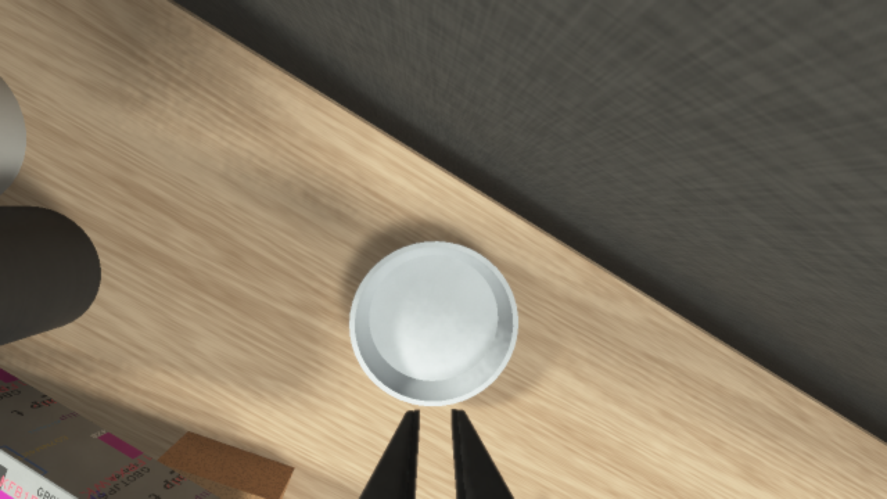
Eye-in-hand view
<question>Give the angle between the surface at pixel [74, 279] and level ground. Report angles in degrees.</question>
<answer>About 90°</answer>
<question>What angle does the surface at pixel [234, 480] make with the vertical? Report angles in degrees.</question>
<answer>About 1°</answer>
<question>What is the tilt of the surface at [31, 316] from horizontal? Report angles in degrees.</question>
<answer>About 89°</answer>
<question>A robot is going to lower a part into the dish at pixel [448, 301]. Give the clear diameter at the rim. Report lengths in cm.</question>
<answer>About 8.9 centimeters</answer>
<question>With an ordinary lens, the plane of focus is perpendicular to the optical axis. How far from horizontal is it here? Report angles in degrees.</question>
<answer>About 6°</answer>
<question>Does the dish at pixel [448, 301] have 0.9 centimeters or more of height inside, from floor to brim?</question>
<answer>Yes</answer>
